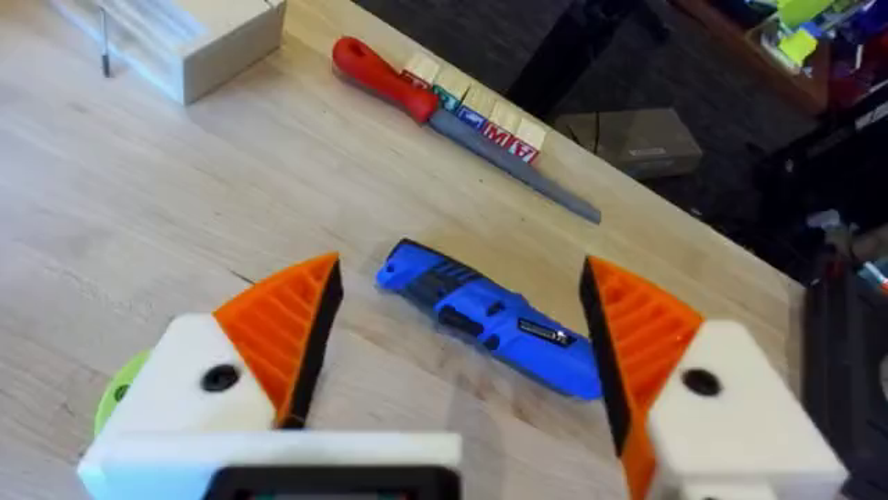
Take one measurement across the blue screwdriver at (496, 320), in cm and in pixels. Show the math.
Actual size ≈ 4.9 cm
Opposite edges: (481, 348), (513, 292)
Size in the image = √((513 - 481)² + (348 - 292)²) = 64 px
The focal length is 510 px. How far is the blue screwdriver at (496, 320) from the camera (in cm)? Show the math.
Distance from the camera = focal length × actual size / size in the image = 510 × 4.9 / 64 = 39.0 cm
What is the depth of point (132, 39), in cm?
37.7
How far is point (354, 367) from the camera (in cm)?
35.6
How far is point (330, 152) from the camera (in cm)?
42.8
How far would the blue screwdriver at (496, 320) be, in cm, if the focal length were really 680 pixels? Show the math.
Distance from the camera = focal length × actual size / size in the image = 680 × 4.9 / 64 = 52.1 cm
